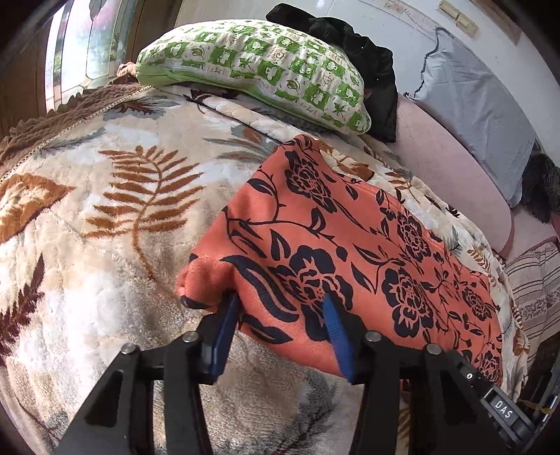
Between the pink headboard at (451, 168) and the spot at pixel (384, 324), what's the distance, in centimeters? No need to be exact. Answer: The Euclidean distance from the pink headboard at (451, 168) to the spot at pixel (384, 324) measures 57 centimeters.
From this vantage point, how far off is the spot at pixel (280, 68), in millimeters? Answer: The z-distance from the camera to the spot at pixel (280, 68) is 291 millimeters.
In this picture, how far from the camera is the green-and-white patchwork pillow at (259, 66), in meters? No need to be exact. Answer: The distance from the camera to the green-and-white patchwork pillow at (259, 66) is 0.29 meters.
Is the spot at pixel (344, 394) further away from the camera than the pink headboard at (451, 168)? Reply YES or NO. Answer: NO.
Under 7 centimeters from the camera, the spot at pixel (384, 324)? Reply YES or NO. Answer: NO.
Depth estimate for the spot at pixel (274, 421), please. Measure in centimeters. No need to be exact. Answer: The camera is separated from the spot at pixel (274, 421) by 10 centimeters.
